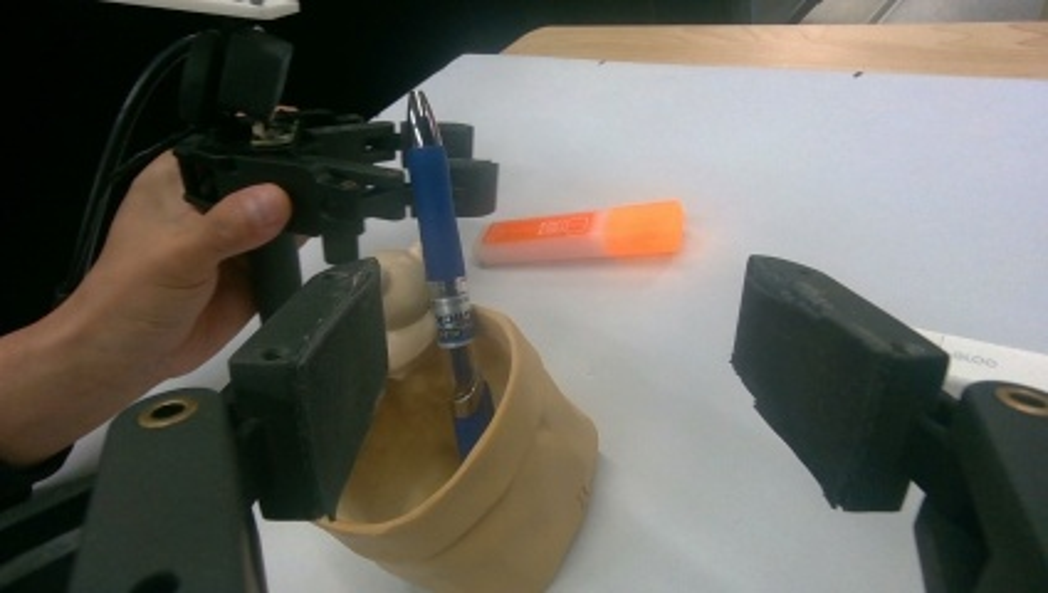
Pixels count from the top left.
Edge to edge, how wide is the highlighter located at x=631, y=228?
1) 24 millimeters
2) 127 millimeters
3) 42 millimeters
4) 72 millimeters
1
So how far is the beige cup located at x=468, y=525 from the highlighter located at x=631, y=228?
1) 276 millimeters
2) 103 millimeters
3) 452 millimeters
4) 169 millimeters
4
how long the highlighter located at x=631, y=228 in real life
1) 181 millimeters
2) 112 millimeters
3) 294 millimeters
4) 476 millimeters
2
